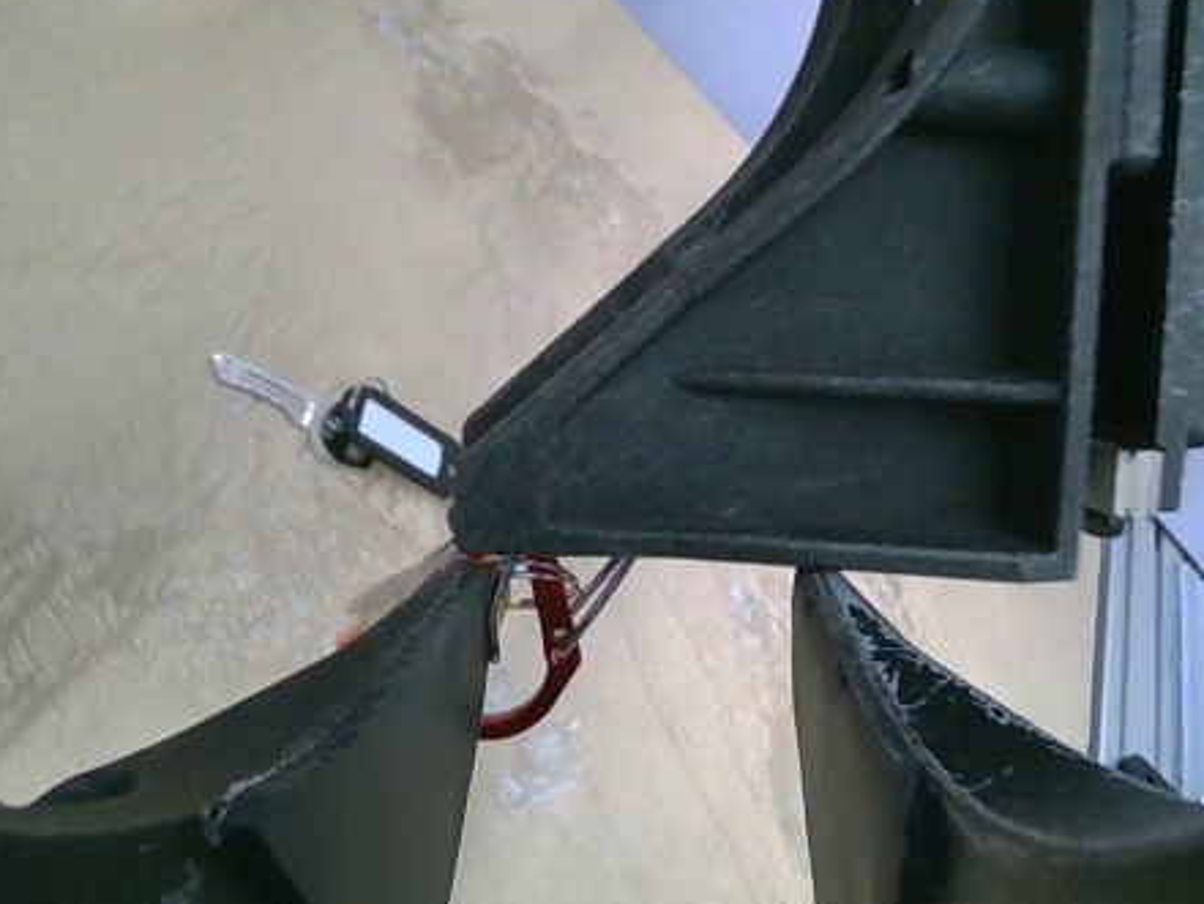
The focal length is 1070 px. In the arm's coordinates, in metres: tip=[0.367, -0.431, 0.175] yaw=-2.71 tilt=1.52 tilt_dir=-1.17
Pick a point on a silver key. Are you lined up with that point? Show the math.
Silver key: pixel (238, 372)
Spot straight below the gripper: (640, 586)
Offset right in the picture: about -0.034 m
Offset up in the picture: about 0.124 m
Picture right, in the arm's axes = (cos(yaw), sin(yaw)) = (cos(-2.71), sin(-2.71)) = (-0.908, -0.418)
Picture up, in the arm's axes = (-sin(yaw), cos(yaw)) = (0.418, -0.908)
Move = offset right * picture right + offset up * picture up = -0.034 * (-0.908, -0.418) + 0.124 * (0.418, -0.908) = (0.083, -0.098) m
Target = tip + move = (0.367, -0.431) + (0.083, -0.098) = (0.450, -0.529) m
Length of the move = sqrt(0.083^2 + (-0.098)^2) = 0.128 m
Lined up (within 0.02 m)? 0.128 >= 0.02, so no
